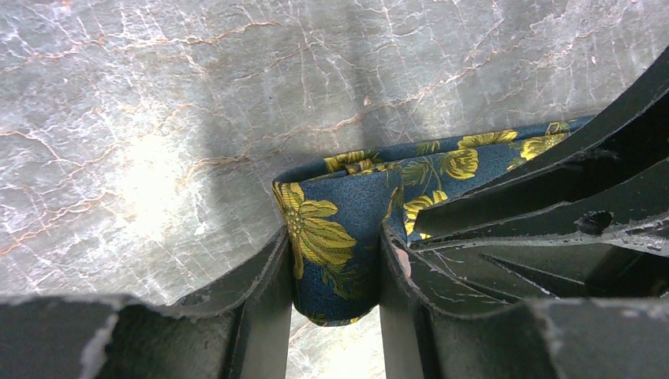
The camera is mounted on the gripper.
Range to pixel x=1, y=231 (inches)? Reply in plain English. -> Maybe 5.4 inches.
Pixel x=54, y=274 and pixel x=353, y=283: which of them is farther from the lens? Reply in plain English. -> Pixel x=54, y=274, by depth.
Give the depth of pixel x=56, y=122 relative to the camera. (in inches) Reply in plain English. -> About 5.4 inches from the camera.
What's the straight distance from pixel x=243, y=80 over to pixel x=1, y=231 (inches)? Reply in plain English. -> Best guess: 4.6 inches.
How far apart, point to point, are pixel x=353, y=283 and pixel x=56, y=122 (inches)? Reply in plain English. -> It's about 5.4 inches.
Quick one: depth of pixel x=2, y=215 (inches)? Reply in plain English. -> 5.4 inches from the camera.
